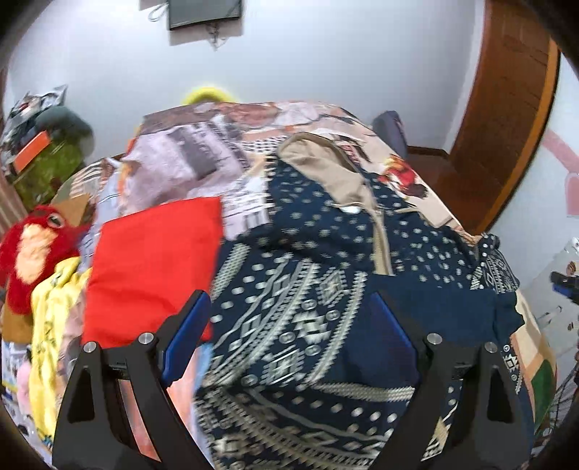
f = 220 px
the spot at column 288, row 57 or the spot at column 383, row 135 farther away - the spot at column 383, row 135
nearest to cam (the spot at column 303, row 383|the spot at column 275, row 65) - the spot at column 303, row 383
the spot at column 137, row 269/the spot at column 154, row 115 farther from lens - the spot at column 154, row 115
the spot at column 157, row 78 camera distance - 879 mm
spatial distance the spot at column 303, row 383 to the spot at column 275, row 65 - 1402 mm
